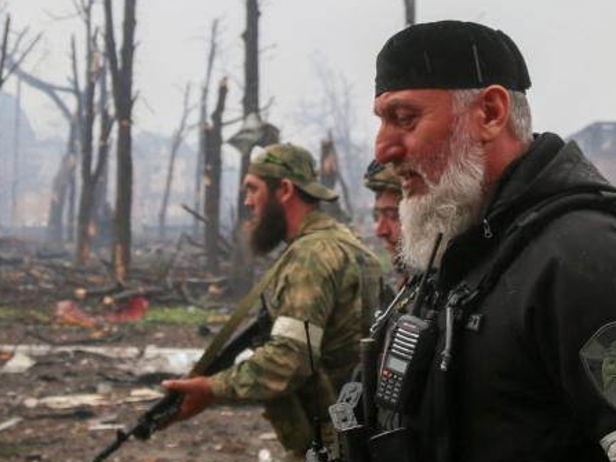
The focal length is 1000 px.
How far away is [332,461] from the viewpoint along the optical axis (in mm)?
2514

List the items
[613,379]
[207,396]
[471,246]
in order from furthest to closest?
1. [207,396]
2. [471,246]
3. [613,379]

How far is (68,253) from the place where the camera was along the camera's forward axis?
36.4 meters

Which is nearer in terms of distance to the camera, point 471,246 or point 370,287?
point 471,246

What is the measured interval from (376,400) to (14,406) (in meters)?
9.00

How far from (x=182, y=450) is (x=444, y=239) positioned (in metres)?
6.79

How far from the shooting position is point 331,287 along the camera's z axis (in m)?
4.29

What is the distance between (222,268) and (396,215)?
18.9 metres

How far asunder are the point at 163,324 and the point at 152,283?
143 inches

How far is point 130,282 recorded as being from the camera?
20211 millimetres

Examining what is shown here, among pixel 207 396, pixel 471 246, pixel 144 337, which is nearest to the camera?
pixel 471 246

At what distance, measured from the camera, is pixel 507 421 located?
183cm

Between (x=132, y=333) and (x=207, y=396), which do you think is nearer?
(x=207, y=396)

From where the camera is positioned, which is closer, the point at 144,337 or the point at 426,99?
the point at 426,99

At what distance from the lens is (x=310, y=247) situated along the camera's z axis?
439 cm

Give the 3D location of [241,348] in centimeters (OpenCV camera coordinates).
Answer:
(-28, 52, 458)

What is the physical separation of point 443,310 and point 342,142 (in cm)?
6792

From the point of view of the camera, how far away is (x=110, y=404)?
10.6 m

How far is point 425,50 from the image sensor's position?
82.8 inches

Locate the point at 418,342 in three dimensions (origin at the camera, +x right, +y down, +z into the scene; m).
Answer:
(0.21, 0.22, 1.96)

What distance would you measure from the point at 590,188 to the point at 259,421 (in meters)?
8.06

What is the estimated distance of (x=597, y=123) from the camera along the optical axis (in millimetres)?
62851

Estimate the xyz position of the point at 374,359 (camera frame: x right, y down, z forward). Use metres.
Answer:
(0.14, 0.28, 2.18)
